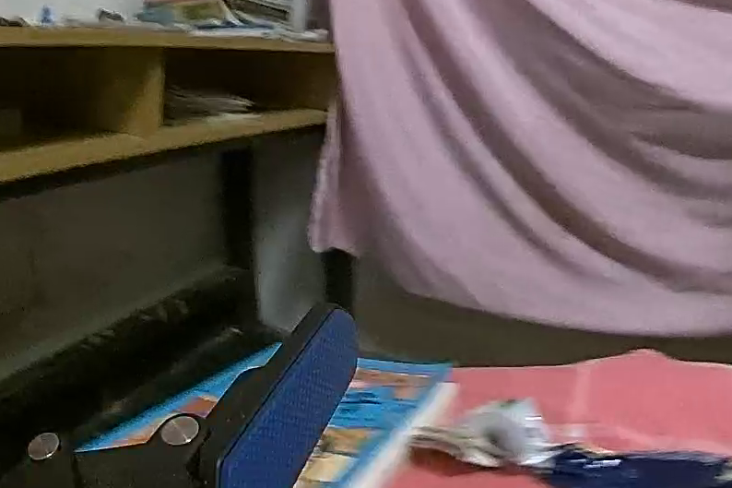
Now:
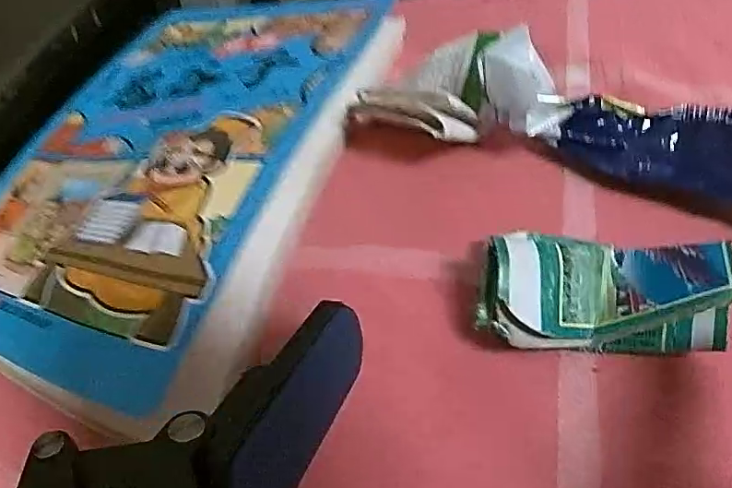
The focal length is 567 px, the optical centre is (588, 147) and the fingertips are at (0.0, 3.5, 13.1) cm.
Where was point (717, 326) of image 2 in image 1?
out of view
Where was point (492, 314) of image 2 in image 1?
out of view
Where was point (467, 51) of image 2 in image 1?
[495, 410]
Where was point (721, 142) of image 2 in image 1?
[656, 472]
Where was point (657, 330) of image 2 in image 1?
out of view
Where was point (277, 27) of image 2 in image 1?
[366, 376]
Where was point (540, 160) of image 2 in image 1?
[534, 481]
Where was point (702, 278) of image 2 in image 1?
out of view
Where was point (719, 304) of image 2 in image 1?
out of view
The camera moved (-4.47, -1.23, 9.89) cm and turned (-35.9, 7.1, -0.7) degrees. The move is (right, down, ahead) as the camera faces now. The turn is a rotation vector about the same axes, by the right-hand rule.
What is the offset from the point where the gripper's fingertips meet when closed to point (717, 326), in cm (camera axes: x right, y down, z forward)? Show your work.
In image 1: out of view, so can't triangulate
Estimated depth ~ 13.1 cm
Right of the camera ~ 3.2 cm
Down from the camera ~ 4.3 cm
From the fingertips = (right, down, depth) - fingertips = (3.2, 4.3, 13.1) - (0.0, 3.5, 13.1) = (3.2, 0.8, 0.0) cm
If I closed now, would that point be between the fingertips? maybe
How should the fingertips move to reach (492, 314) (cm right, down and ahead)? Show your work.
In image 1: out of view, so can't triangulate
Estimated depth ~ 12.6 cm
Right of the camera = (x - centre x) * depth / focal length = (492 - 588) * 12.6 / 567 = -2.1 cm
Down from the camera = (y - centre y) * depth / focal length = (314 - 147) * 12.6 / 567 = 3.7 cm
From the fingertips = (right, down, depth) - fingertips = (-2.1, 3.7, 12.6) - (0.0, 3.5, 13.1) = (-2.1, 0.2, -0.5) cm
If I closed now, would that point be between the fingertips? maybe
